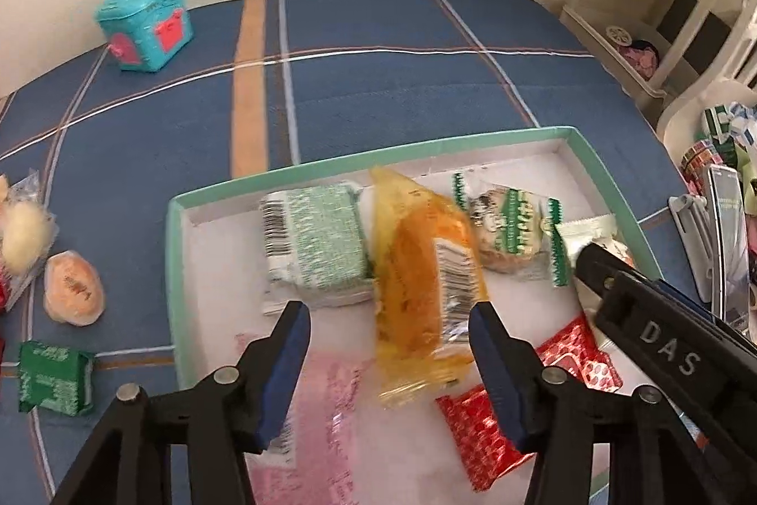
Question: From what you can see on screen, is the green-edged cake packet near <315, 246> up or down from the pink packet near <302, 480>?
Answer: up

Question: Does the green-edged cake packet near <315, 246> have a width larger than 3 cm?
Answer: yes

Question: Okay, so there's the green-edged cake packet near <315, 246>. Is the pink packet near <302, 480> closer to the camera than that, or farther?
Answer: closer

